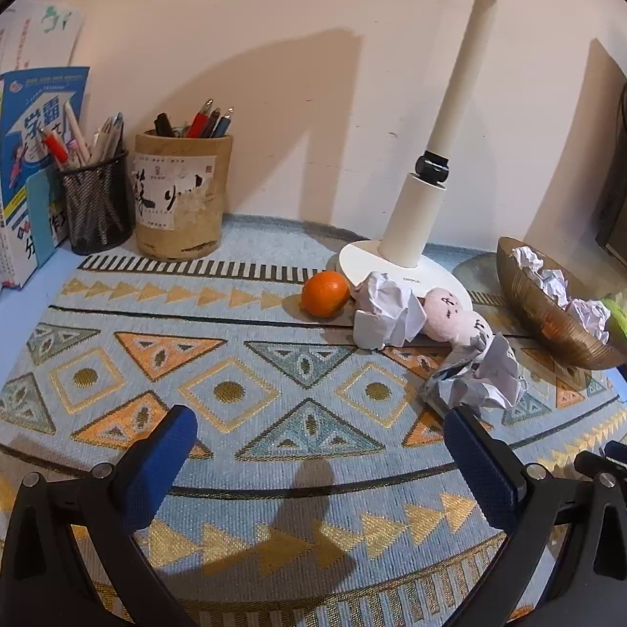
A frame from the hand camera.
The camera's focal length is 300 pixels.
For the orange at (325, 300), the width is 3.5 centimeters.
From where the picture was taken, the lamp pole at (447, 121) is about 21.9 centimeters away.
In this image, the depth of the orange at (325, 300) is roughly 22.2 centimeters.
